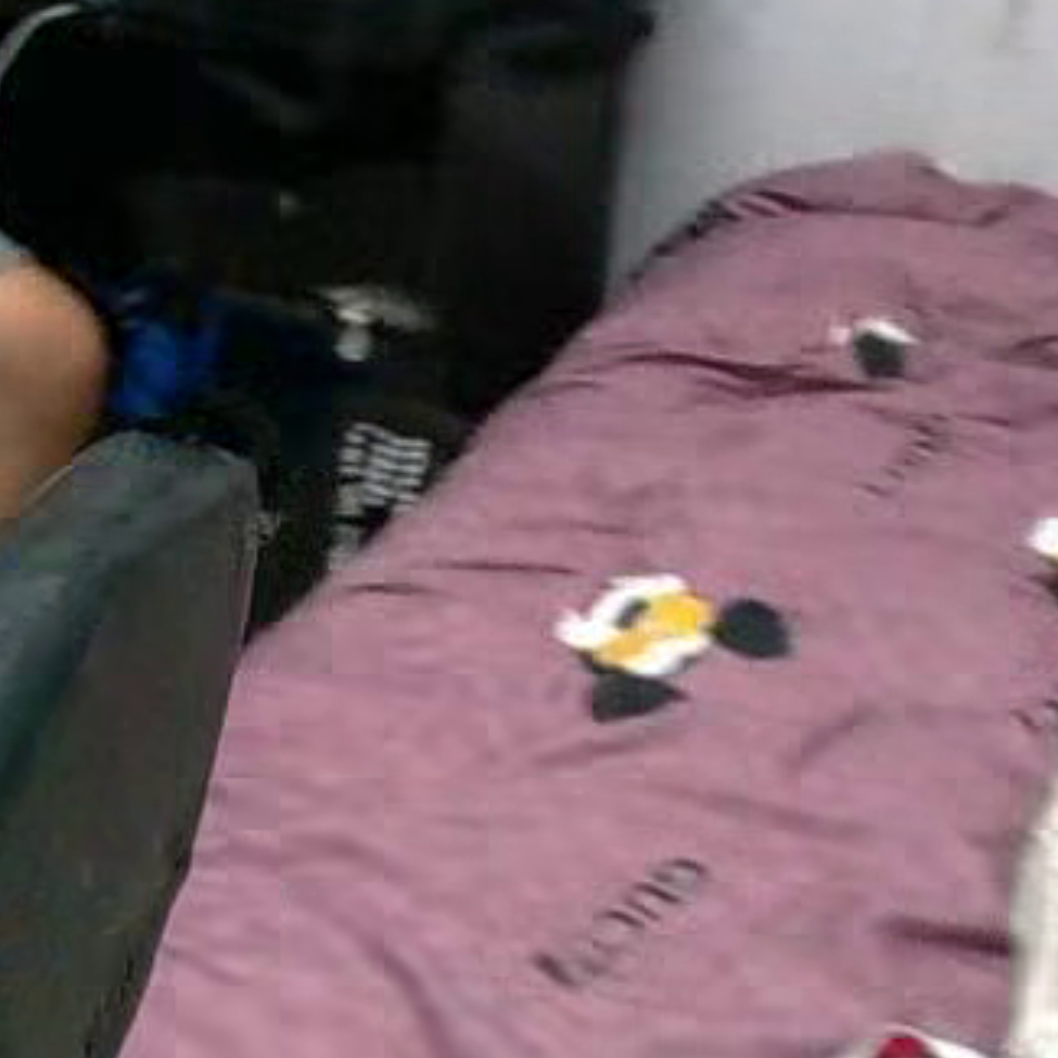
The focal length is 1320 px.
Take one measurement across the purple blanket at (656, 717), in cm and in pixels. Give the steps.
True size ≈ 43.7 cm
Edge pixels: (290, 620), (1032, 817)
Size in the image = sqrt((1032 - 290)^2 + (817 - 620)^2) = 768 px
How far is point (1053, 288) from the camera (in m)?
1.176
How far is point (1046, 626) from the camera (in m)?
0.813
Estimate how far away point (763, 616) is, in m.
0.803
